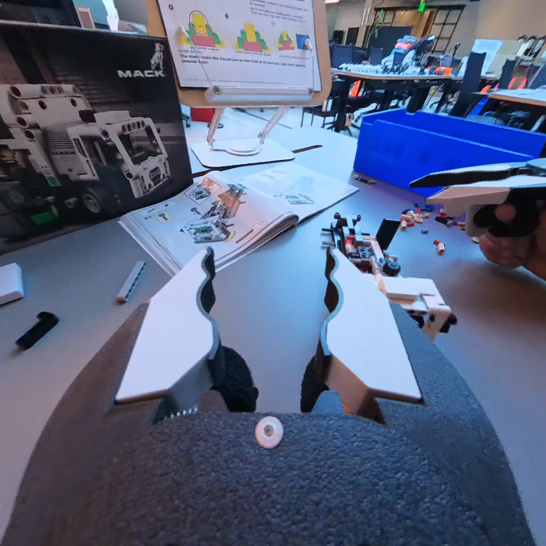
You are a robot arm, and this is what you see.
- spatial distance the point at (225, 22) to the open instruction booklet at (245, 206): 31.7 cm
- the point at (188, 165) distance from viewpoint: 36.9 cm
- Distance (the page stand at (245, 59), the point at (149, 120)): 22.5 cm
